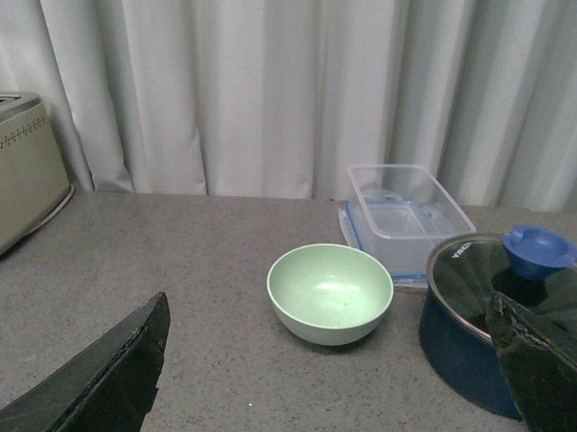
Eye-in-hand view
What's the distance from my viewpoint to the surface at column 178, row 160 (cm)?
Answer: 67.6
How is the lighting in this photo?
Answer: Soft and fairly even
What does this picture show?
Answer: It shows a light green bowl, a clear plastic container and a dark blue pot-like vessel on a brownish-grey surface in front of pale curtains, seen between two dark gripper fingers.
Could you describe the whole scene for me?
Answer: A pale green bowl sits on a flat brownish-grey surface, with a clear plastic container behind it and a large dark blue pot-like vessel to the right, which has a small blue bowl-shaped item at its top. A beige object is partly visible at the left edge, and light grey curtains hang across the back. Dark gripper fingers reach in from the two lower corners.
